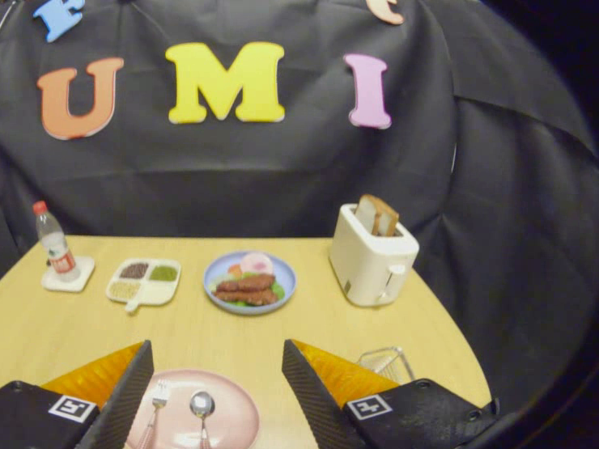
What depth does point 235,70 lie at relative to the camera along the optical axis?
0.606 meters

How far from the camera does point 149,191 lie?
68.7 centimetres

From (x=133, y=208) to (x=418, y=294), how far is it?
0.872m

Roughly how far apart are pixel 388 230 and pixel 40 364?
2.459ft

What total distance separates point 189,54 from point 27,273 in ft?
2.791

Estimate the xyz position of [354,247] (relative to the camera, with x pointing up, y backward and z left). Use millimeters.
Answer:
(-52, -535, -117)

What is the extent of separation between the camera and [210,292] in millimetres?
468

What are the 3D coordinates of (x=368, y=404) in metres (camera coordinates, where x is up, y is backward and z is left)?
(-0.070, -0.067, -0.031)

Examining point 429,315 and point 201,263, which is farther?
point 201,263

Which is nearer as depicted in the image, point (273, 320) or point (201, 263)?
point (273, 320)

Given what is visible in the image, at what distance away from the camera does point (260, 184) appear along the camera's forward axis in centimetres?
78.0

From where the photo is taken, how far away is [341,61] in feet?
2.185

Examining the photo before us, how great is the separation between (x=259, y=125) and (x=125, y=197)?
0.485m

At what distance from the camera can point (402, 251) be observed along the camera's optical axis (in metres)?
0.474

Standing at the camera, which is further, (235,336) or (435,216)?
(435,216)

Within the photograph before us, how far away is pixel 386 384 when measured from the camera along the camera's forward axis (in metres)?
0.088

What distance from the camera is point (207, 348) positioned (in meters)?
0.377
